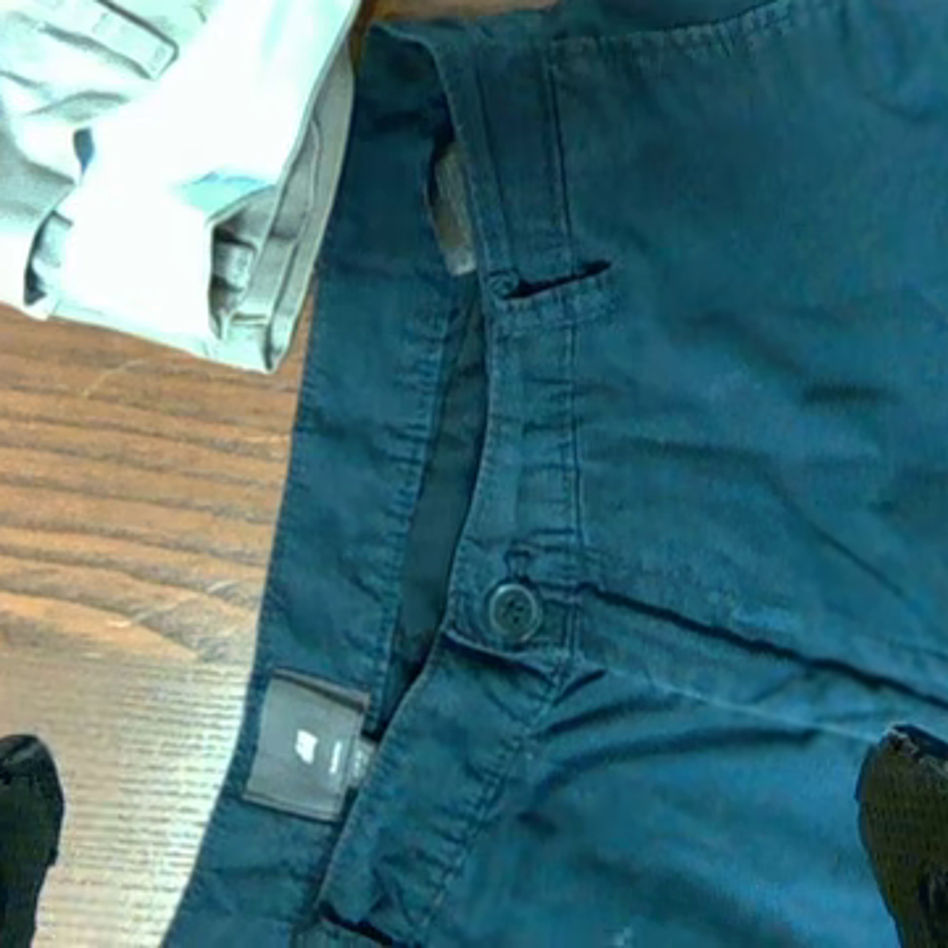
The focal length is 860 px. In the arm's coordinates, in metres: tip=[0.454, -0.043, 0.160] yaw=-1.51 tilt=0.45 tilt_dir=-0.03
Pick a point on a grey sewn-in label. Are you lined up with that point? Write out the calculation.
Grey sewn-in label: pixel (312, 759)
Spot straight below the gripper: (433, 582)
Error right in the image ≈ -0.036 m
Error up in the image ≈ -0.055 m
Image right, in the arm's axes = (cos(yaw), sin(yaw)) = (cos(-1.51), sin(-1.51)) = (0.061, -0.998)
Image up, in the arm's axes = (-sin(yaw), cos(yaw)) = (0.998, 0.061)
Move = error right × image right + error up × image up = -0.036 × (0.061, -0.998) + (-0.055) × (0.998, 0.061) = (-0.057, 0.033) m
Goal = tip + move = (0.454, -0.043) + (-0.057, 0.033) = (0.397, -0.010) m
Length of the move = √((-0.057)² + 0.033²) = 0.066 m
Lined up (within 0.02 m)? 0.066 ≥ 0.02, so no
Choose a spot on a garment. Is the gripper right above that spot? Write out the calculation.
Garment: pixel (791, 472)
Spot straight below the gripper: (433, 582)
Error right in the image ≈ 0.109 m
Error up in the image ≈ 0.034 m
Image right, in the arm's axes = (cos(yaw), sin(yaw)) = (cos(-1.51), sin(-1.51)) = (0.061, -0.998)
Image up, in the arm's axes = (-sin(yaw), cos(yaw)) = (0.998, 0.061)
Move = error right × image right + error up × image up = 0.109 × (0.061, -0.998) + 0.034 × (0.998, 0.061) = (0.041, -0.107) m
Goal = tip + move = (0.454, -0.043) + (0.041, -0.107) = (0.495, -0.150) m
Length of the move = √(0.041² + (-0.107)²) = 0.115 m
Lined up (within 0.02 m)? 0.115 ≥ 0.02, so no
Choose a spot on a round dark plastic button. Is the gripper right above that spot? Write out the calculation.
Round dark plastic button: pixel (512, 604)
Spot straight below the gripper: (433, 582)
Error right in the image ≈ 0.024 m
Error up in the image ≈ -0.006 m
Image right, in the arm's axes = (cos(yaw), sin(yaw)) = (cos(-1.51), sin(-1.51)) = (0.061, -0.998)
Image up, in the arm's axes = (-sin(yaw), cos(yaw)) = (0.998, 0.061)
Move = error right × image right + error up × image up = 0.024 × (0.061, -0.998) + (-0.006) × (0.998, 0.061) = (-0.005, -0.024) m
Goal = tip + move = (0.454, -0.043) + (-0.005, -0.024) = (0.449, -0.067) m
Length of the move = √((-0.005)² + (-0.024)²) = 0.025 m
Lined up (within 0.02 m)? 0.025 ≥ 0.02, so no
